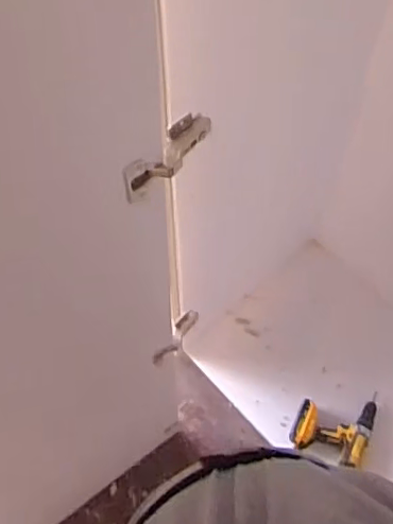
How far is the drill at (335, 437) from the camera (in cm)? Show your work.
Opposite edges: (290, 430), (372, 429)
True size ≈ 23.4 cm
Size in pixels = √((372 − 290)² + (430 − 429)²) = 82 px
Focal length ≈ 590 px
Depth = focal length × true size / size in pixels = 590 × 23.4 / 82 = 168.4 cm
